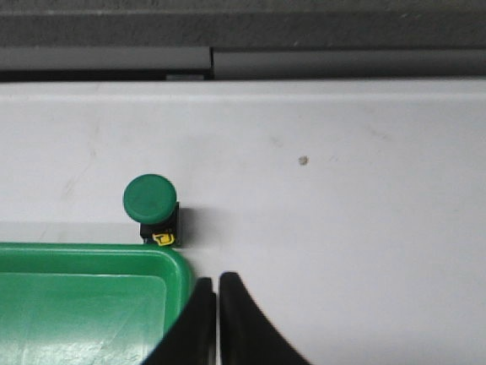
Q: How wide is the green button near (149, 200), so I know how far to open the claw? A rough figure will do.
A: Approx. 0.04 meters.
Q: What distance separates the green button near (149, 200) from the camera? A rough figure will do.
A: Approx. 0.29 meters.
